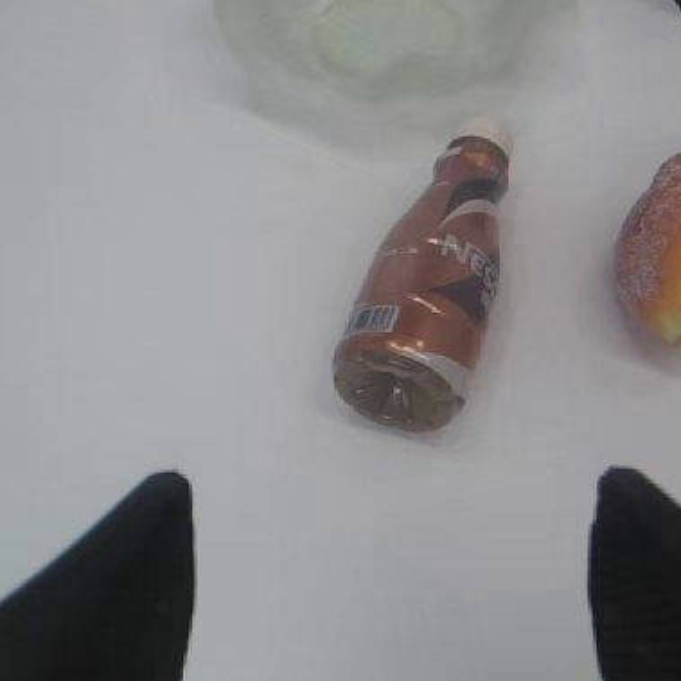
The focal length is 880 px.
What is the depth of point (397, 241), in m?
0.380
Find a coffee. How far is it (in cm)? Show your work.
Location: (428, 304)
Opposite edges: (374, 260), (494, 300)
Apparent size = sqrt((494 - 374)^2 + (300 - 260)^2) = 126 px
Physical size ≈ 5.4 cm
Distance = focal length * physical size / apparent size = 880 * 5.4 / 126 = 37.7 cm
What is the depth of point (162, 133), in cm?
50.3
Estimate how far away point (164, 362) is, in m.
0.407
